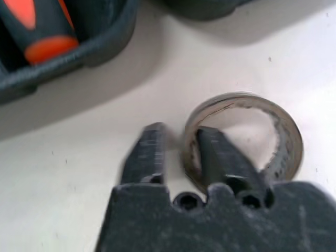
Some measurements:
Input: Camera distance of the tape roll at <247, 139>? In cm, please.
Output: 11.4
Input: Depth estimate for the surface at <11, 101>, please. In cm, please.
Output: 11.3
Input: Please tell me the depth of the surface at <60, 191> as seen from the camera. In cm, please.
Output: 11.6
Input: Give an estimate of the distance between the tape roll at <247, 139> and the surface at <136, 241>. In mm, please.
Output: 89
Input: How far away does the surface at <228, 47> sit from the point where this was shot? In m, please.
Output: 0.116
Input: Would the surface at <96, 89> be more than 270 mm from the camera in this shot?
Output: nope
